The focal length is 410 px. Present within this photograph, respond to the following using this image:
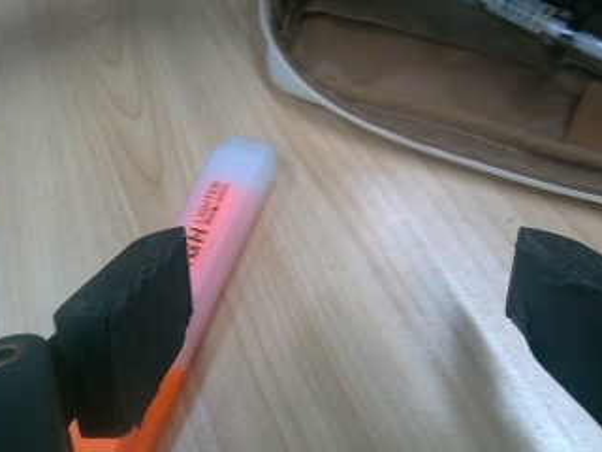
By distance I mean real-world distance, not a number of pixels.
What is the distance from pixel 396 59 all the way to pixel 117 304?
0.475ft

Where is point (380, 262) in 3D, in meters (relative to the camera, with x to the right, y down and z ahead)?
(0.027, 0.012, 0.136)

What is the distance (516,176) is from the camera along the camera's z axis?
0.136 meters

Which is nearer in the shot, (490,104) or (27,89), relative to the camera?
(490,104)

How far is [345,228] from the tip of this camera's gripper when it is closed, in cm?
3.2

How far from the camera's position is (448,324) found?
12.4 cm

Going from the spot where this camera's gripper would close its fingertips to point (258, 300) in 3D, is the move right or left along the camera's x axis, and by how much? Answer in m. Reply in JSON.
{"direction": "left", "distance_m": 0.026}

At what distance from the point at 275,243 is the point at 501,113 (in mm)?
95

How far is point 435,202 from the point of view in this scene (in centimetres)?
14.2

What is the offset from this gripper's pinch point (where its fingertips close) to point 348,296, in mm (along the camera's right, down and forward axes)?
(3, 17, 21)

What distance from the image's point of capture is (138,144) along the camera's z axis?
0.581 feet

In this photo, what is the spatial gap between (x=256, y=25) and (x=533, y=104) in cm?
13.0

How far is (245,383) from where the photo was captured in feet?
0.415

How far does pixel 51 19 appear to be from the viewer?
229 mm

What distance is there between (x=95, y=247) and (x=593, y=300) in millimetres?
157

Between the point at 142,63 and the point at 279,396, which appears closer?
the point at 279,396

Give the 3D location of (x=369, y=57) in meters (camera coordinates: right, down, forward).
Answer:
(0.029, -0.070, 0.168)

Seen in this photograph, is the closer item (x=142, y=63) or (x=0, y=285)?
(x=0, y=285)

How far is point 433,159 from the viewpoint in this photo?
0.492ft

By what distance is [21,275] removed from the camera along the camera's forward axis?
0.158 meters

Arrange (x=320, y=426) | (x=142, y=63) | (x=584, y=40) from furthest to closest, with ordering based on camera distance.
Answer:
(x=142, y=63), (x=584, y=40), (x=320, y=426)

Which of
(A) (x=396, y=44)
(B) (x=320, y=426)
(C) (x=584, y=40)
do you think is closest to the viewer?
(B) (x=320, y=426)

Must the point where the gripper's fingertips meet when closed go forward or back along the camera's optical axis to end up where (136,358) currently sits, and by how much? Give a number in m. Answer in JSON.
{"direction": "back", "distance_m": 0.041}

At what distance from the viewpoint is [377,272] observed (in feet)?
0.442

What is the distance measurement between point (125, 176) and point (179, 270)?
100 millimetres

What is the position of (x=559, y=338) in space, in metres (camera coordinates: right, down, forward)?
(0.049, 0.021, 0.076)

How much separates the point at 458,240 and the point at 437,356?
0.039 meters
